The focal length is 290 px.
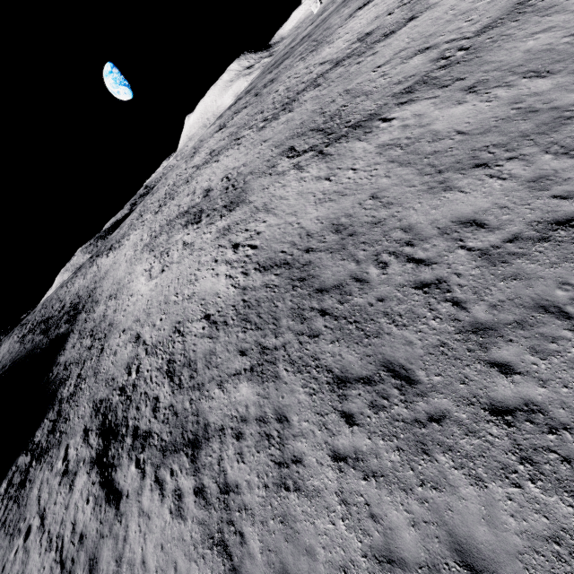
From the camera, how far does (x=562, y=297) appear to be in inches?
280

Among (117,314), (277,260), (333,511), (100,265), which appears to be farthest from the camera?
(100,265)

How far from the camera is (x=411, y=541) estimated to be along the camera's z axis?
607 cm

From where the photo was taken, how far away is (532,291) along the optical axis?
7574 millimetres

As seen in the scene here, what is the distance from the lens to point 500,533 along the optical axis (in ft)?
17.9

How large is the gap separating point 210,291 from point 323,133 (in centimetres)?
1484

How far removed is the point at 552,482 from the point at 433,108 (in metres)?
16.5

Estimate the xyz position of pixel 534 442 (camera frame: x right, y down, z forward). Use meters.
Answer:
(5.10, 3.20, 5.90)

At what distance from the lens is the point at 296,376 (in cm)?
1027

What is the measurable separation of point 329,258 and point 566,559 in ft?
34.2

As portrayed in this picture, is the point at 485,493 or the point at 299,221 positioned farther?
the point at 299,221

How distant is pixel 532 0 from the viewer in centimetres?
1538

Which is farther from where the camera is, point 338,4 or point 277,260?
point 338,4

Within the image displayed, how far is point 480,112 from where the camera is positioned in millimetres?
12867

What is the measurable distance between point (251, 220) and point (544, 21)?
718 inches

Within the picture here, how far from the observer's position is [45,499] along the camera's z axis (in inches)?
594

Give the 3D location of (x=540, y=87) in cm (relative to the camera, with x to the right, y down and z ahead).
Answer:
(1029, -810, 1166)

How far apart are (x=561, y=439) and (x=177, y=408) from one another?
13.2m

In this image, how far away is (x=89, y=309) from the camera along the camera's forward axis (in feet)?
130

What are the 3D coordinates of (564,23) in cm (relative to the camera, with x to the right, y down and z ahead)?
(1254, -1189, 1296)

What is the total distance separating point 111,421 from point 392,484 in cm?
1558

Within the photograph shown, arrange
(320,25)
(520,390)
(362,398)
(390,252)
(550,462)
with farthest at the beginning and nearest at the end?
(320,25) > (390,252) > (362,398) > (520,390) > (550,462)

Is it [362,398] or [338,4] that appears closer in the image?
[362,398]
